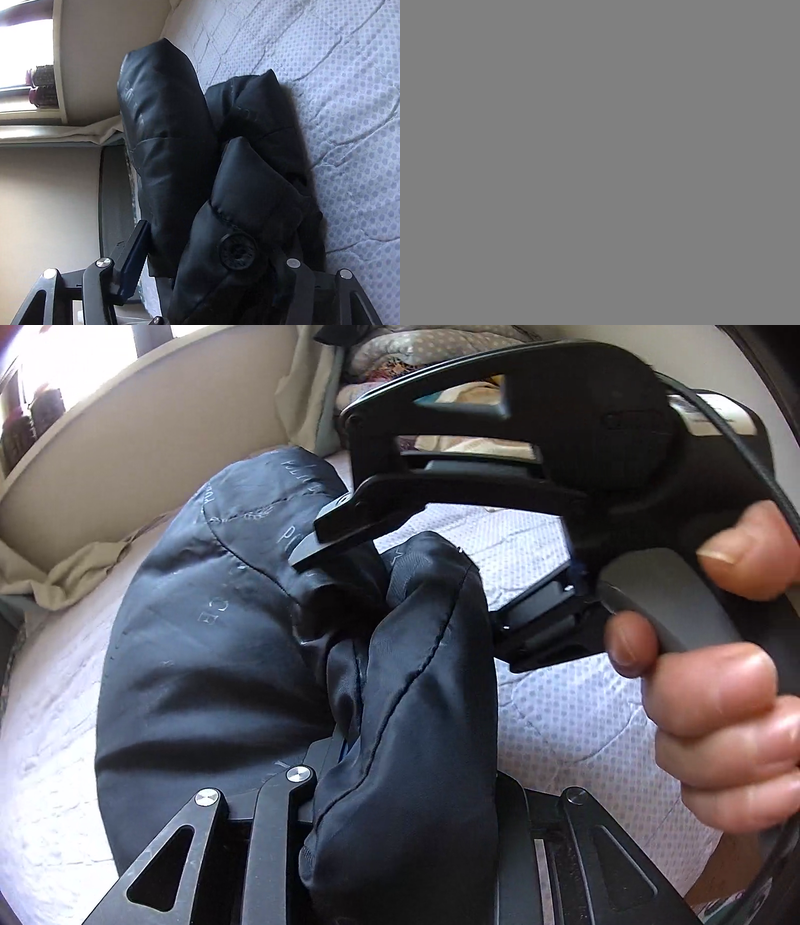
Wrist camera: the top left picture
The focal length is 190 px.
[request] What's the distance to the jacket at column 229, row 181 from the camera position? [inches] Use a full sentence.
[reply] The distance from the camera to the jacket at column 229, row 181 is 3.9 inches.
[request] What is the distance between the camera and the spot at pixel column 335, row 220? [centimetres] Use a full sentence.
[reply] From the lens, the spot at pixel column 335, row 220 is about 11.4 centimetres away.
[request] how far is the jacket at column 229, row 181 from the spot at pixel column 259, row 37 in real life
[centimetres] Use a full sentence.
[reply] Going straight from the spot at pixel column 259, row 37 to the jacket at column 229, row 181 covers 20.5 centimetres.
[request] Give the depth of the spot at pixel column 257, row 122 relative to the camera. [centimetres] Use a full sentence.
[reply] From the viewpoint of this photo, the spot at pixel column 257, row 122 is 16.0 centimetres away.
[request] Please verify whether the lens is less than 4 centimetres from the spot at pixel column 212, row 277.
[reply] No.
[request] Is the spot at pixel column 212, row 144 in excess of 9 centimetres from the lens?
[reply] Yes.
